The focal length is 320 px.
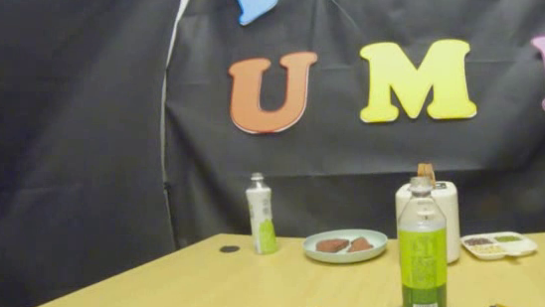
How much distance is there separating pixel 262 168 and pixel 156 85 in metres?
0.585

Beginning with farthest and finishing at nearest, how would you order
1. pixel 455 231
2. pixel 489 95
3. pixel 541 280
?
1. pixel 489 95
2. pixel 455 231
3. pixel 541 280

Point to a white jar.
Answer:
(450, 211)

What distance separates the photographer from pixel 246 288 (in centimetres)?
51.2

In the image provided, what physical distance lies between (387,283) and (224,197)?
2.309ft

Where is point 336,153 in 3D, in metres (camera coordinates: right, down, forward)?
(0.186, 0.000, 0.917)

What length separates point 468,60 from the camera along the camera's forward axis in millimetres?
763

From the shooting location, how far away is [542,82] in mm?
647

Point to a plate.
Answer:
[345, 246]

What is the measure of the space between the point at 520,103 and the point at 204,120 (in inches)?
39.82

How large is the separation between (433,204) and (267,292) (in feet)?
1.052

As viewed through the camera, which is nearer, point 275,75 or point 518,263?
point 518,263

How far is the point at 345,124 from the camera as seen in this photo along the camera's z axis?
3.002ft

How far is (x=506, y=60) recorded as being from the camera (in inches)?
27.85

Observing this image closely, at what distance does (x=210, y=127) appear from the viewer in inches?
43.72

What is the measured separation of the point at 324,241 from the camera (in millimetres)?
756

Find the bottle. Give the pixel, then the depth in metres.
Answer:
[423, 250], 0.319 metres

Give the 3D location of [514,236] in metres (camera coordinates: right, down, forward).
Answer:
(0.538, 0.220, 0.551)

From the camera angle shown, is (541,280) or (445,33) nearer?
(541,280)

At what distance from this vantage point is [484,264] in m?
0.472
